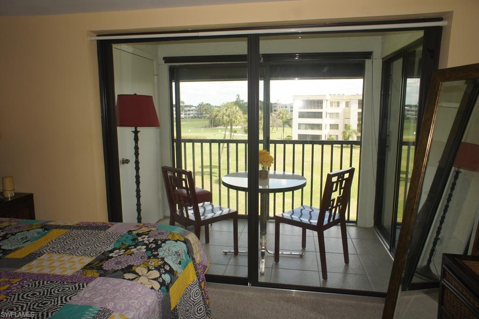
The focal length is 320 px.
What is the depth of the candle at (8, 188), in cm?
258.0
